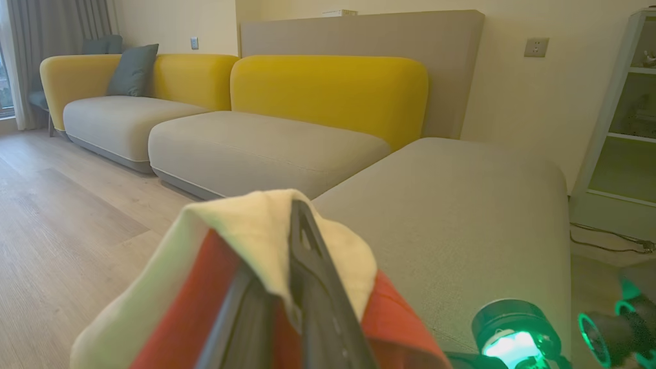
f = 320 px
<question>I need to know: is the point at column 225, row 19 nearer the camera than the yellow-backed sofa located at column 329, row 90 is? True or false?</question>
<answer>False</answer>
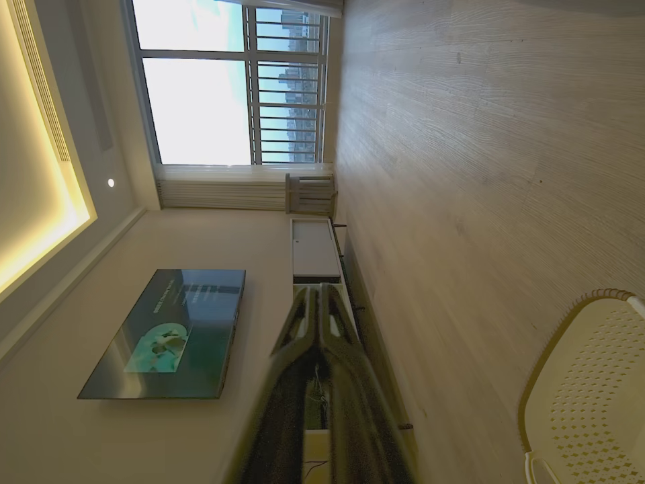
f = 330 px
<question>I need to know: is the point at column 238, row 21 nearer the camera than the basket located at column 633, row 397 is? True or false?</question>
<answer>False</answer>
